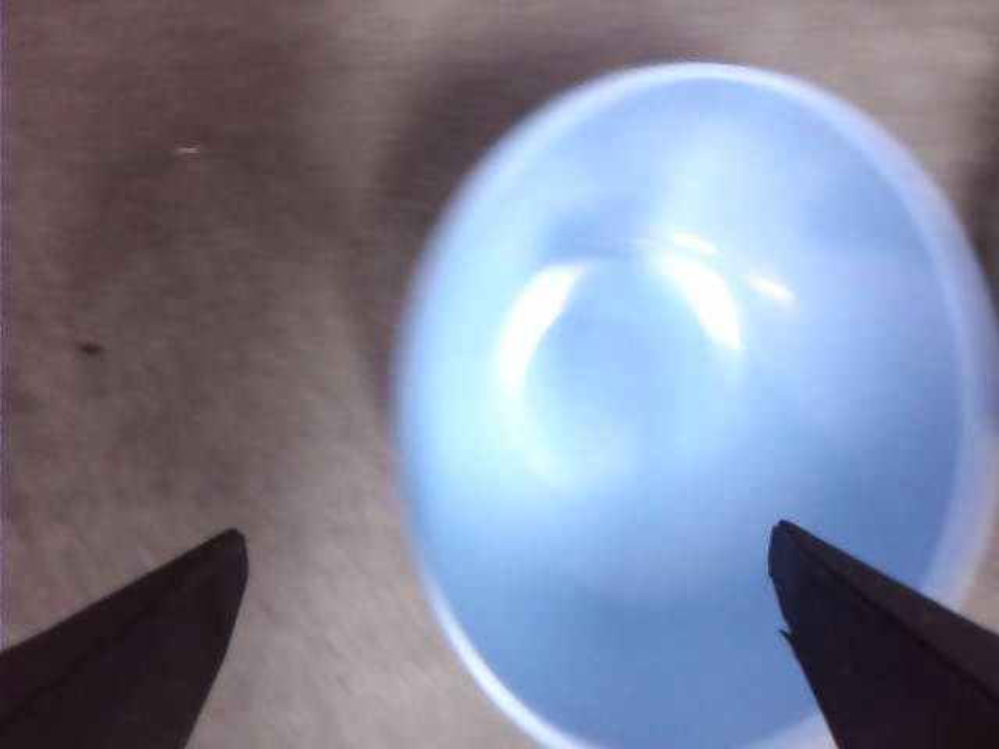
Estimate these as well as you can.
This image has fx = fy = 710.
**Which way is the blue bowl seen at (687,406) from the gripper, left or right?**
right

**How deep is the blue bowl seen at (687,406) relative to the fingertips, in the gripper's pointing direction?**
75 mm

